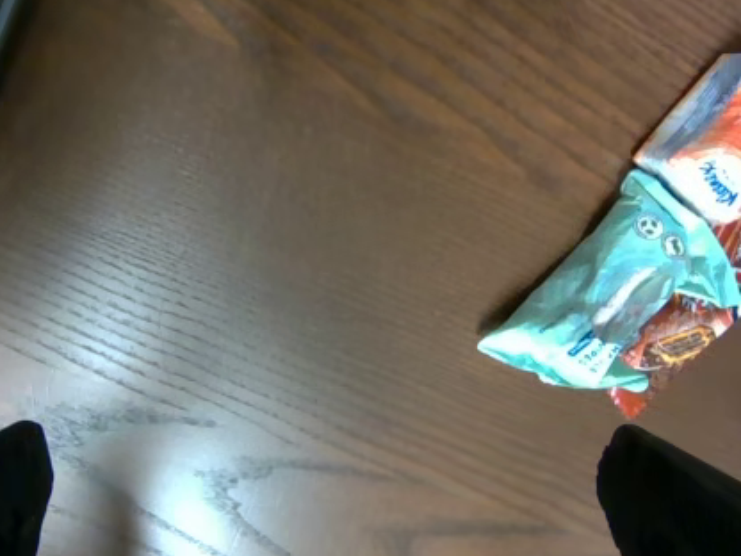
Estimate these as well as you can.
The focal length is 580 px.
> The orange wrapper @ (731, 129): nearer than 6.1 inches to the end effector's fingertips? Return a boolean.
False
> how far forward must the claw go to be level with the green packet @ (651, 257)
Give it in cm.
18.1
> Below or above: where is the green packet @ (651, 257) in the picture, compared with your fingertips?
Above
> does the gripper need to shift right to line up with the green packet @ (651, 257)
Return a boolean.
True
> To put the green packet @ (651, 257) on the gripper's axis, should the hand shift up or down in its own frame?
down
